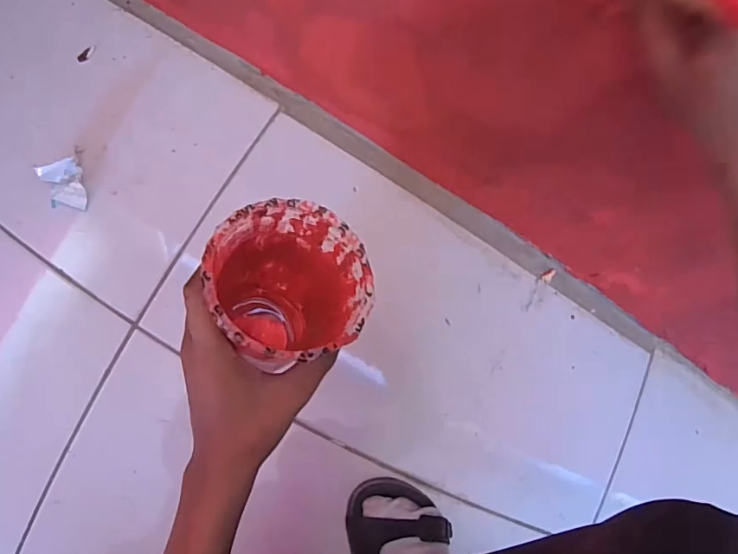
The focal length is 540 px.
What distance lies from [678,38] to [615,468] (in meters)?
0.58

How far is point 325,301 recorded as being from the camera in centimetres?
33.7

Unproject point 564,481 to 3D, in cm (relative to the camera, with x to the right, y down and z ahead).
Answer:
(24.1, 25.9, 60.2)

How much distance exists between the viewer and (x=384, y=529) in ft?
1.63

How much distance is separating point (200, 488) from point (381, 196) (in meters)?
0.38

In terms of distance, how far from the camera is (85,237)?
1.595 ft

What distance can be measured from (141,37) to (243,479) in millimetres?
497

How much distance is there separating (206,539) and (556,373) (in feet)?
1.55

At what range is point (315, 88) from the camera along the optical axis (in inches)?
22.24

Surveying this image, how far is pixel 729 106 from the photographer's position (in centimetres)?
22.6

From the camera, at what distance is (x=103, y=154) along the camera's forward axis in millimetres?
507

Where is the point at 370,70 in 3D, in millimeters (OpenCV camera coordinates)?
(1, -202, 497)

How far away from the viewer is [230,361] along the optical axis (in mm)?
296

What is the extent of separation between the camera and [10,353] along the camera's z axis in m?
1.20

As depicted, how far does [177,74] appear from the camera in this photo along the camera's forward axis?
540mm

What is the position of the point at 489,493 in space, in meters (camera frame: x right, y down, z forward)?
(0.137, 0.252, 0.572)
